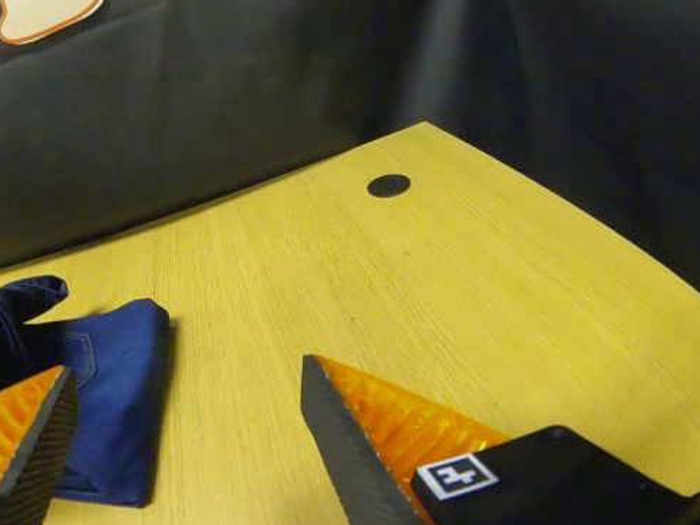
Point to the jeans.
[109, 377]
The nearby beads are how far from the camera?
Not in this picture
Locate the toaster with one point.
No toaster in this image
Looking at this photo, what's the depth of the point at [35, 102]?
Approximately 0.465 m
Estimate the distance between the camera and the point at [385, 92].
Approximately 0.693 m
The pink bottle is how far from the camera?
Can't see any pink bottle
